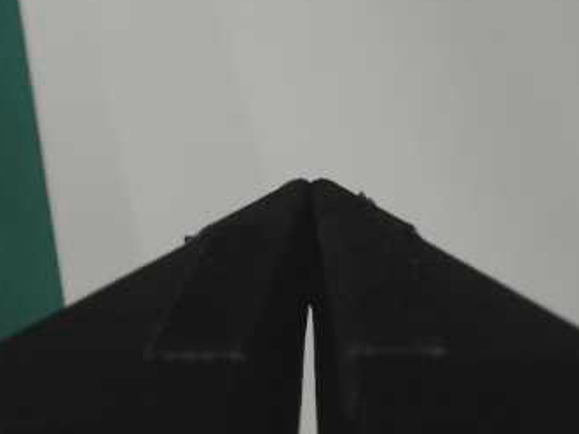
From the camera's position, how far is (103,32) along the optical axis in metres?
0.391

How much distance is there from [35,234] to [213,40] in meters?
0.089

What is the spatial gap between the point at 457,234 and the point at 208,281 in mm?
254

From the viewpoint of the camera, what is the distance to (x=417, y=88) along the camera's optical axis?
1.211 feet

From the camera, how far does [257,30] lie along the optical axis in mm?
385

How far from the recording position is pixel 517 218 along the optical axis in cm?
34.7

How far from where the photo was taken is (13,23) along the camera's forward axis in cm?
39.7

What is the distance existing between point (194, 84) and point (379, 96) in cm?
6.2

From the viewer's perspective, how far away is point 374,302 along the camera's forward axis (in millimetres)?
95

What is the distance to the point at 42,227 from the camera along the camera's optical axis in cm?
36.0

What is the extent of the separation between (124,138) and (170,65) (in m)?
0.031

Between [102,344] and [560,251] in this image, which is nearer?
[102,344]

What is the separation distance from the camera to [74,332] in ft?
0.297

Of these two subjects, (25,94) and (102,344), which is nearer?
(102,344)

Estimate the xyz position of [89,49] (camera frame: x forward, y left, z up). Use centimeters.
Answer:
(38.8, 6.8, 5.7)

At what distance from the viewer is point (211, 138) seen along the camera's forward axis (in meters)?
0.369

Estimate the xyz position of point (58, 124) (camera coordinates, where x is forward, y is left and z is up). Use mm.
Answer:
(375, 76, 30)

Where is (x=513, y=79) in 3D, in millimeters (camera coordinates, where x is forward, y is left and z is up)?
(367, -73, 45)

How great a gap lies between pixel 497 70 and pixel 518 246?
62 mm

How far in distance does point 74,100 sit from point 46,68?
0.017 meters
